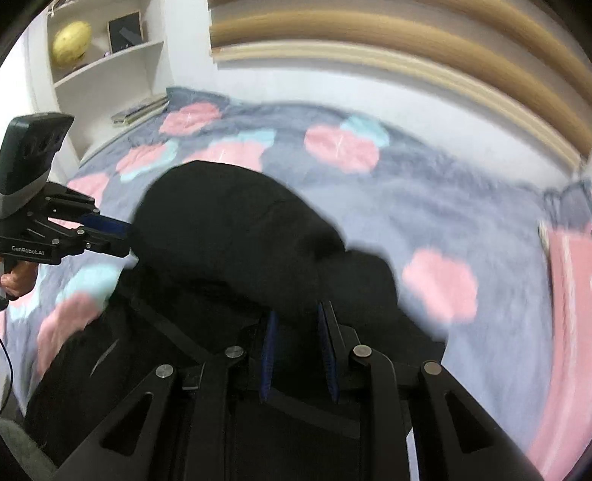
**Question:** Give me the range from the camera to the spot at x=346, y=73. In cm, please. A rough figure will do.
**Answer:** It's about 53 centimetres away.

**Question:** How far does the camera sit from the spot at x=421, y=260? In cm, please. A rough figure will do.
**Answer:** It's roughly 35 centimetres from the lens.

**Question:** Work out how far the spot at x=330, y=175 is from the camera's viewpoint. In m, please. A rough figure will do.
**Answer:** I'd say 0.49 metres.

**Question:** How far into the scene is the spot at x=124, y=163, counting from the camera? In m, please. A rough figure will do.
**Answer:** Roughly 0.55 metres from the viewpoint.

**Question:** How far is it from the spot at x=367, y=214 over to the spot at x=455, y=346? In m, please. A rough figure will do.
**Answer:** I'd say 0.28 metres.

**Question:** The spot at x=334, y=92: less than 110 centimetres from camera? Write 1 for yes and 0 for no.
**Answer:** 1

